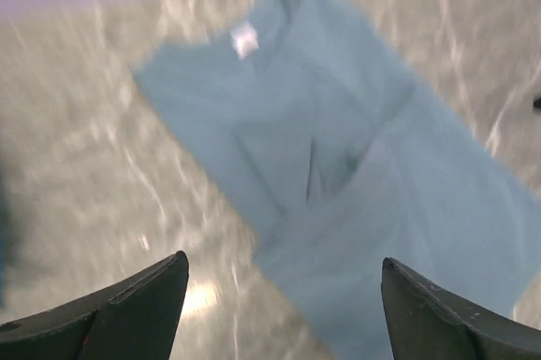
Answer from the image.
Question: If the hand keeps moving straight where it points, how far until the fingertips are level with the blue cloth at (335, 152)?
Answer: Something like 0.229 m.

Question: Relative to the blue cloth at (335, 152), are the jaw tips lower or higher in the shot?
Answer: The jaw tips are lower in the shot.

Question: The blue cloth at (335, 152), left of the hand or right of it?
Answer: The answer is right.

